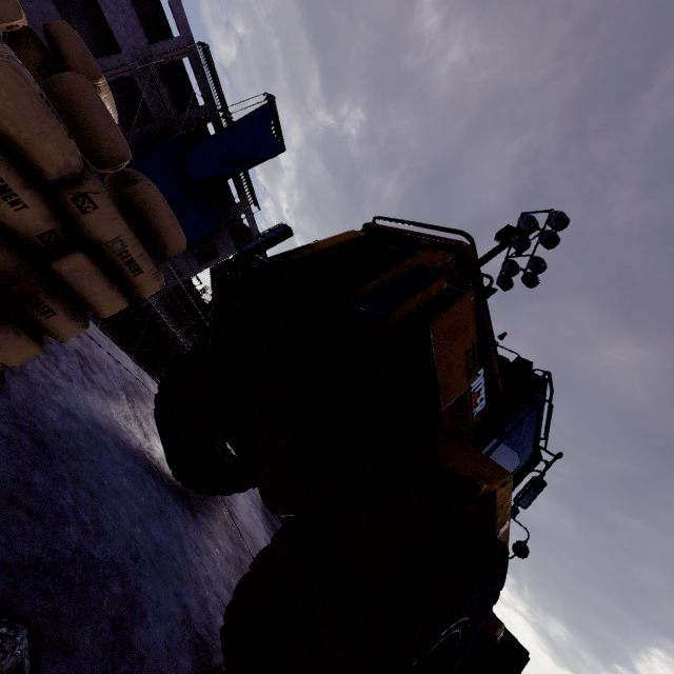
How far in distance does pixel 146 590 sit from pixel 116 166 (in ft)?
7.84

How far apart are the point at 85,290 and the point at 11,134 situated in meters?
0.62

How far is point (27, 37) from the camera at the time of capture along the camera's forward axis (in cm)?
201

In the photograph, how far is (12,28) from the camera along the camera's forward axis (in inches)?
76.6

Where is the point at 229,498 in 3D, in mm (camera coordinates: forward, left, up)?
(5547, 1777, -2661)

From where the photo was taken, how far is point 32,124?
1.14 metres

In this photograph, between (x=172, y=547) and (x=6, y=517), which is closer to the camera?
(x=6, y=517)

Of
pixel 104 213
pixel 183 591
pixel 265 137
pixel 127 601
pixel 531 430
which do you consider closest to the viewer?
pixel 104 213

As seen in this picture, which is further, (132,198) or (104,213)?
(132,198)

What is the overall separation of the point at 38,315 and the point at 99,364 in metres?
2.88

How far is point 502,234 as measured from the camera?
1112 centimetres

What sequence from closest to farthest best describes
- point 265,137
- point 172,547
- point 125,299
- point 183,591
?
point 125,299, point 183,591, point 172,547, point 265,137

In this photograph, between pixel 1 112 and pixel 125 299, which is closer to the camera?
pixel 1 112

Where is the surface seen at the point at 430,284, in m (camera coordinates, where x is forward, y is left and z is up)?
(1.82, -0.50, 0.28)

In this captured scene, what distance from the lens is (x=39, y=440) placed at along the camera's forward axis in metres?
2.02

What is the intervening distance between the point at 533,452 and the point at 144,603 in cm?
506

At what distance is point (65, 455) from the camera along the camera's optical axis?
2.17m

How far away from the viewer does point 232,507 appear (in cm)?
537

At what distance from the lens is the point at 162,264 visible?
3450cm

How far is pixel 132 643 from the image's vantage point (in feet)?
5.46

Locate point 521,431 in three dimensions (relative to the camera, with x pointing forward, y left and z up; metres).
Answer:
(5.09, -2.79, -1.42)

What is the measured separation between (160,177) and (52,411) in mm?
27907

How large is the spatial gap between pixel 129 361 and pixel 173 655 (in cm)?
434
